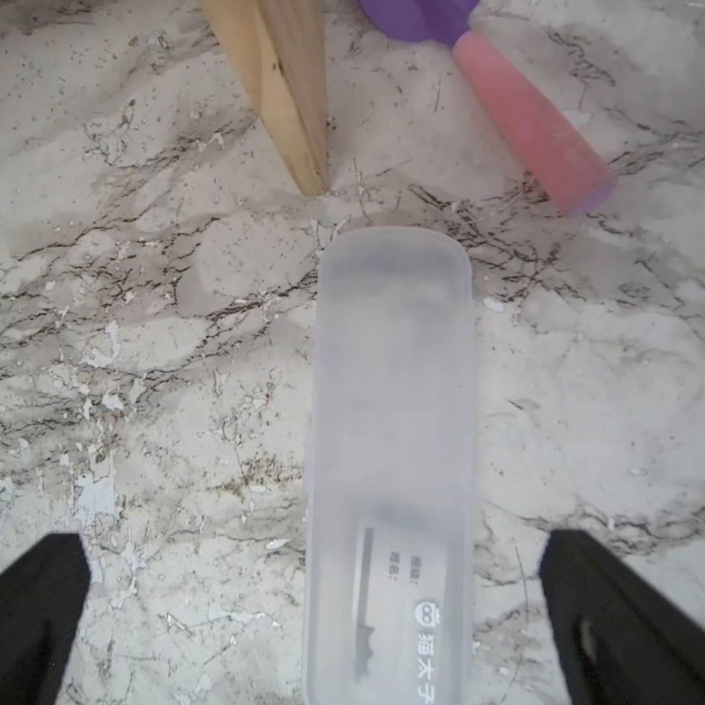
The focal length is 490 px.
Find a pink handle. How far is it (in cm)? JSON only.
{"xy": [542, 137], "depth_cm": 22.1}
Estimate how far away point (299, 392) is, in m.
0.254
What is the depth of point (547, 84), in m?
0.254
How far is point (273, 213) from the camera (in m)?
0.269
